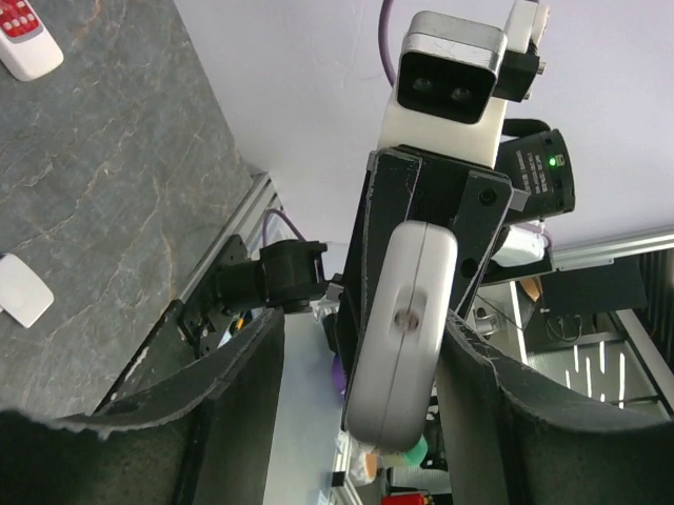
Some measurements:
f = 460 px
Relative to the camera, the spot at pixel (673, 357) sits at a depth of 154 in.
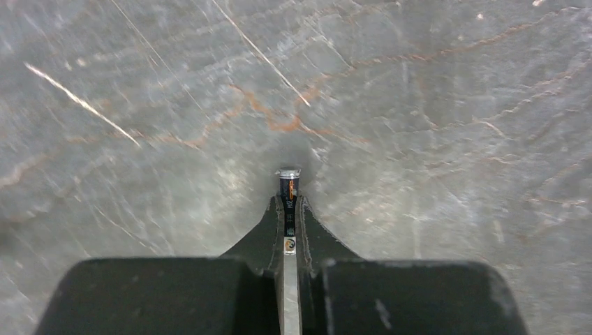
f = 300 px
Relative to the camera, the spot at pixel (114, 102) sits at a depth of 6 in.
